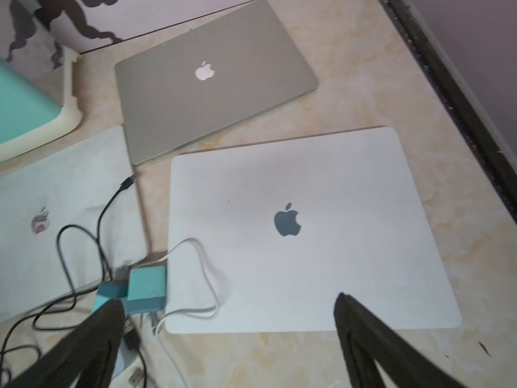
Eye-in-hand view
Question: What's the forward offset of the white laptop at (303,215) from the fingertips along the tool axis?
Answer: The white laptop at (303,215) is 16.6 centimeters ahead.

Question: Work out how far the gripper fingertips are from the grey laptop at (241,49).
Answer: 38.5 centimeters in a straight line.

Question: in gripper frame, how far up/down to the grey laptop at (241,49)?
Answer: Shift 12.0 centimeters up.

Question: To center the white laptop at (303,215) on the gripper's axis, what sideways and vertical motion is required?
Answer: Move 9.1 centimeters right and 6.0 centimeters down.

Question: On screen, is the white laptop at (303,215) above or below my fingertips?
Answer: The white laptop at (303,215) appears above the fingertips in the image.

